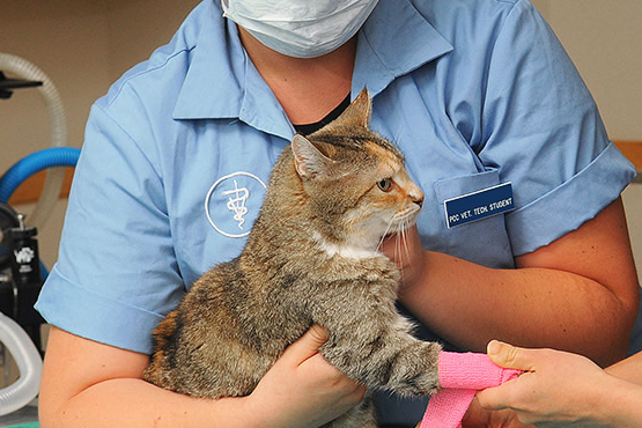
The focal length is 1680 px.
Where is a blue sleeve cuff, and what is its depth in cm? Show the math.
Position in the image: (85, 312)
Opposite edges: (39, 293), (150, 336)
Size in pixels = sqrt((150 - 39)**2 + (336 - 293)**2) = 119 px
Actual size ~ 10.6 cm
Depth = focal length * actual size / size in pixels = 1680 * 10.6 / 119 = 149.6 cm
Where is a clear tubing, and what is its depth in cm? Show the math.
Position in the image: (53, 117)
Opposite edges: (14, 54), (53, 207)
Size in pixels = sqrt((53 - 14)**2 + (207 - 54)**2) = 158 px
Actual size ~ 21.5 cm
Depth = focal length * actual size / size in pixels = 1680 * 21.5 / 158 = 228.6 cm
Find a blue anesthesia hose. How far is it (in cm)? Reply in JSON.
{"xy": [34, 168], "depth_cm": 213.5}
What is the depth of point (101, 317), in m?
1.489
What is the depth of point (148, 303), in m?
1.506
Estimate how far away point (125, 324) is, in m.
1.495
